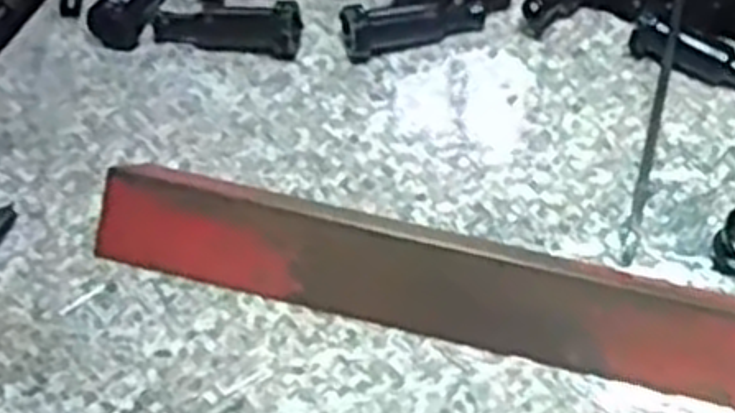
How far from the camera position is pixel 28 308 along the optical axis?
48.2 centimetres

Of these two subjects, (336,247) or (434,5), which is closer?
(336,247)

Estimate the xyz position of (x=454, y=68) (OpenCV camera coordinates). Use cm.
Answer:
(4.1, -6.5, 55.7)

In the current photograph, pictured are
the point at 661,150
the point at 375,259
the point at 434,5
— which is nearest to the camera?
the point at 375,259

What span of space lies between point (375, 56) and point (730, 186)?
0.174 metres

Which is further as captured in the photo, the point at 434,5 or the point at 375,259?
the point at 434,5

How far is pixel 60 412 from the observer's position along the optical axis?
449 mm

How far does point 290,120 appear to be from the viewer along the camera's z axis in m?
0.539

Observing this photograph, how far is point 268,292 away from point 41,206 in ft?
0.365

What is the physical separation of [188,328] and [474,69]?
18.4 cm

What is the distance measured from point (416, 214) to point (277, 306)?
0.072 metres

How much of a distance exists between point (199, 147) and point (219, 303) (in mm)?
88

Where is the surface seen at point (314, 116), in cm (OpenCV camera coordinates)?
(-2.3, -4.1, 54.0)

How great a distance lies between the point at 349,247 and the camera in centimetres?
46.7

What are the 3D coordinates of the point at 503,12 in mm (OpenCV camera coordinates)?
(66, -94, 573)

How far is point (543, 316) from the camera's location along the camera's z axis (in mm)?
443

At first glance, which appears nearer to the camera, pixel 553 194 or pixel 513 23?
pixel 553 194

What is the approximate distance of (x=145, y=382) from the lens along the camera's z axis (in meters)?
0.455

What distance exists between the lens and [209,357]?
0.461 meters

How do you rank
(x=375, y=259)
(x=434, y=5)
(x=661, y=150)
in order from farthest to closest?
1. (x=434, y=5)
2. (x=661, y=150)
3. (x=375, y=259)

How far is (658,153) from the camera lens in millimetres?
510

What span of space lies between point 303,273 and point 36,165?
141mm

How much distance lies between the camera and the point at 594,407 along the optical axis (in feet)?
1.424
